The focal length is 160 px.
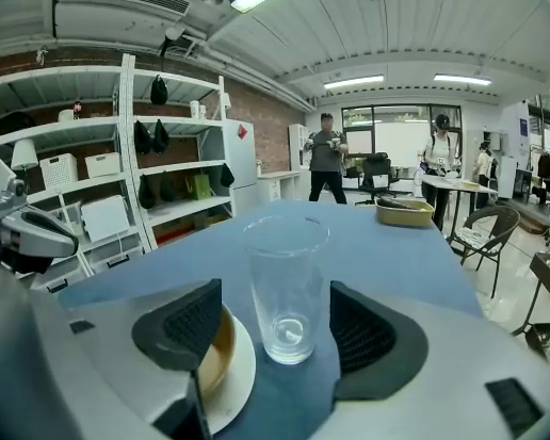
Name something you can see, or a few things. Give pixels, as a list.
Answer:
- glass (286, 287)

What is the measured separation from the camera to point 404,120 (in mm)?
3219

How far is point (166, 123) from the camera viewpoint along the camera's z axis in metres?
1.068

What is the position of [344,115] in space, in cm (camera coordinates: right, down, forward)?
(212.1, -308.2, 402.6)

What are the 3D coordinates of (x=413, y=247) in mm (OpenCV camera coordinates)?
(297, 66, 288)

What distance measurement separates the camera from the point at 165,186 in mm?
1144

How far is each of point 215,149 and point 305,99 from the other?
3.693 meters

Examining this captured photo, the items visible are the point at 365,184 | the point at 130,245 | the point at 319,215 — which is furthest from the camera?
the point at 365,184

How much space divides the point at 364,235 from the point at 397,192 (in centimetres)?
460.1

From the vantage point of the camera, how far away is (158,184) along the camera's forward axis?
1.646 metres

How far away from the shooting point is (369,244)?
0.332 m

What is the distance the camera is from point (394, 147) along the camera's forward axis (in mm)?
3617

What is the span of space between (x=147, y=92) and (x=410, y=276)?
222.1cm

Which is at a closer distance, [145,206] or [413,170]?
[145,206]

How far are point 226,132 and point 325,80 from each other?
10.405 ft

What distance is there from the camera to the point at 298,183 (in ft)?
11.347

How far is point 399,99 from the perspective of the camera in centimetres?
304.2

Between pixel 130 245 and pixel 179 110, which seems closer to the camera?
pixel 130 245
